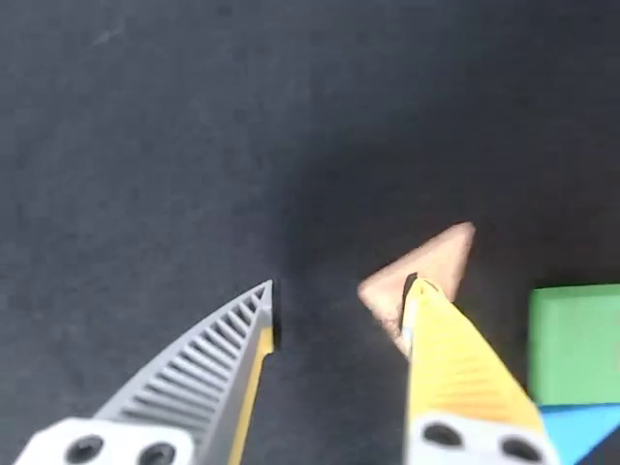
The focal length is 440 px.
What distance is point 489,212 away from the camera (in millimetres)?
117

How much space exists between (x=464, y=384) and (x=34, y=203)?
12.0 centimetres

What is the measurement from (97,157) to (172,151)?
0.02 meters

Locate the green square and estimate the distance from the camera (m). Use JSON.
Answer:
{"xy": [576, 339], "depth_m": 0.122}

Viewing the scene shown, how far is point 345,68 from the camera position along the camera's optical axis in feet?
0.36

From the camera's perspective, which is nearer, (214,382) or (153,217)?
(214,382)

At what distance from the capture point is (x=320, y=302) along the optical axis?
12.8cm

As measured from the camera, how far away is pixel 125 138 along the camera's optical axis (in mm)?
118

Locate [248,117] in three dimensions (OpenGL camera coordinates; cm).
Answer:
(-1.3, 2.8, -11.3)

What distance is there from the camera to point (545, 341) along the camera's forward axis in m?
0.12

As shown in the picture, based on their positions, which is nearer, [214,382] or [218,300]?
[214,382]

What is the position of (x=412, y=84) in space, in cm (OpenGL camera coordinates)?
(2.8, 3.5, -10.9)

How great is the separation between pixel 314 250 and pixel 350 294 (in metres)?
0.02

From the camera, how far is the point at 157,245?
0.414ft

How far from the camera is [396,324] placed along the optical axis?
0.13 meters

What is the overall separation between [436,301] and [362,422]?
0.168 feet

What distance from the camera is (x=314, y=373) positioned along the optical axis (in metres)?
0.14

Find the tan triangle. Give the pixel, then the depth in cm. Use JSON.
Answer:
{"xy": [427, 270], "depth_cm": 12.4}

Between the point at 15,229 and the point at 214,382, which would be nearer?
the point at 214,382
